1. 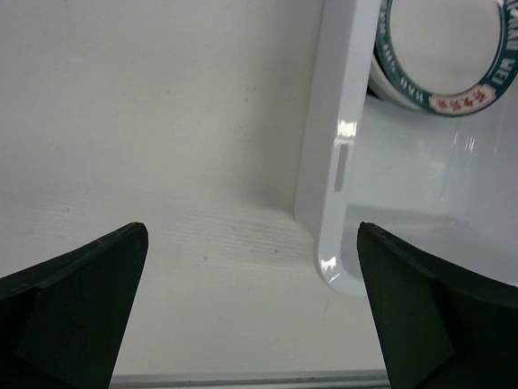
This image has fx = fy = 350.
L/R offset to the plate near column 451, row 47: 22.3 cm to the right.
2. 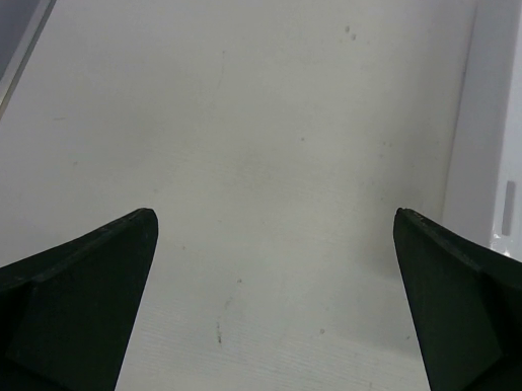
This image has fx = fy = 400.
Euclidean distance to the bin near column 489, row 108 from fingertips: 23.9 cm.
